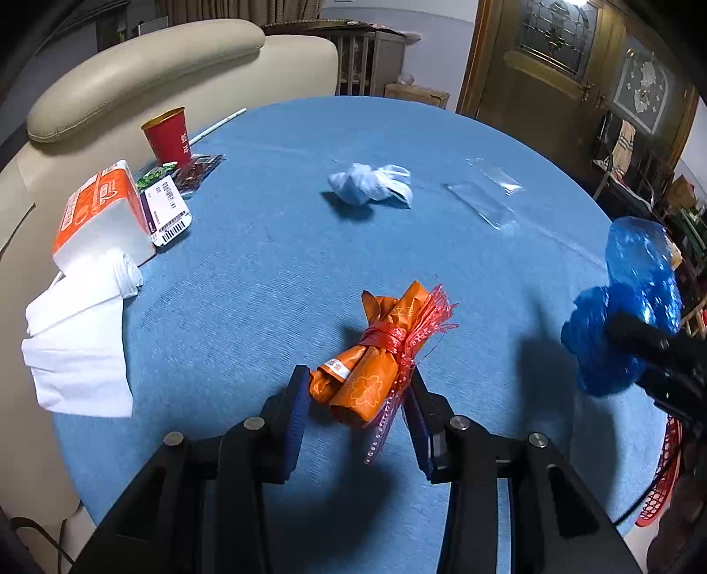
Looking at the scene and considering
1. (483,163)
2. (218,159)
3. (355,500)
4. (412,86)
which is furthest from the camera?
(412,86)

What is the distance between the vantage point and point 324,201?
235mm

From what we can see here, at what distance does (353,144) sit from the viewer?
31.6cm

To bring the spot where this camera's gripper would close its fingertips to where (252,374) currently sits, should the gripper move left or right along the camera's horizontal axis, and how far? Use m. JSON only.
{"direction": "left", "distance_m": 0.057}

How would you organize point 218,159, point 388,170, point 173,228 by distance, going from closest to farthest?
point 173,228
point 388,170
point 218,159

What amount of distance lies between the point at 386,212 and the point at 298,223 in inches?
3.07

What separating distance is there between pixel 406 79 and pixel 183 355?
2.457 meters

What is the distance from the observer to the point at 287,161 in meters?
0.281

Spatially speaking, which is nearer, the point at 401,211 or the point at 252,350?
the point at 252,350

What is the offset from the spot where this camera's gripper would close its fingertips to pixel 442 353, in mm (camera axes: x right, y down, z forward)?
(56, -4, 27)

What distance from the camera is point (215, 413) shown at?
0.421 feet

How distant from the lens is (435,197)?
0.253m

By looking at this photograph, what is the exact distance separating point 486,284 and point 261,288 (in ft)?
0.544

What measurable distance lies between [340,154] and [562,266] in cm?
28.2

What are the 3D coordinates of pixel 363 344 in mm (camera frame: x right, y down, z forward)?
(5, 17, 110)

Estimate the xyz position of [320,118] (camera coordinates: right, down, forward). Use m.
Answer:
(-0.054, -0.314, 0.381)

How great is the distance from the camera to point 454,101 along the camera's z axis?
5.736ft

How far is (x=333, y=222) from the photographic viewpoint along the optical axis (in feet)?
0.719

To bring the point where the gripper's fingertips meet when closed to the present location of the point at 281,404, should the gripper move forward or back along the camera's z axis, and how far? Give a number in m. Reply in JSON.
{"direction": "back", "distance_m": 0.045}

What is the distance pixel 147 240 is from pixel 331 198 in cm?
17.0

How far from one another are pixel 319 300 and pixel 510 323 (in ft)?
0.447

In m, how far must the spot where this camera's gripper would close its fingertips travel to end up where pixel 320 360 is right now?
0.027

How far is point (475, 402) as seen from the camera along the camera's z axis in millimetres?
140

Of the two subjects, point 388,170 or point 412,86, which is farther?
point 412,86

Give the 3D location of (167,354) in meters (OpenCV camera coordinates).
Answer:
(-0.119, 0.033, 0.144)

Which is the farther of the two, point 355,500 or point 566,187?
point 566,187

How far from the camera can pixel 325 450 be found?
12.3 centimetres
